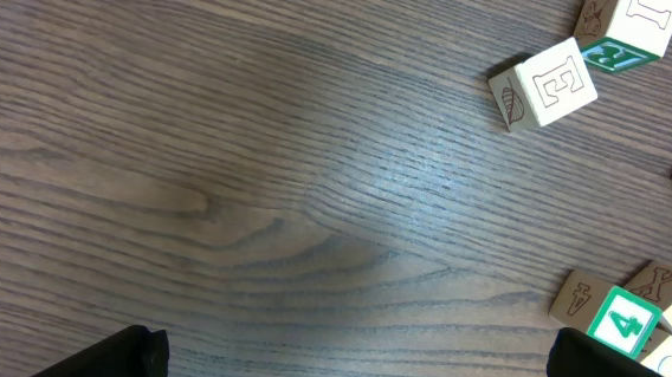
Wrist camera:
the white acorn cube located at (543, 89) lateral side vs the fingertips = right
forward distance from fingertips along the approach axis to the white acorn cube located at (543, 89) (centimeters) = 10.9
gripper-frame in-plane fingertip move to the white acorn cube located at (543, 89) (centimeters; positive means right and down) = 9.1, -4.7
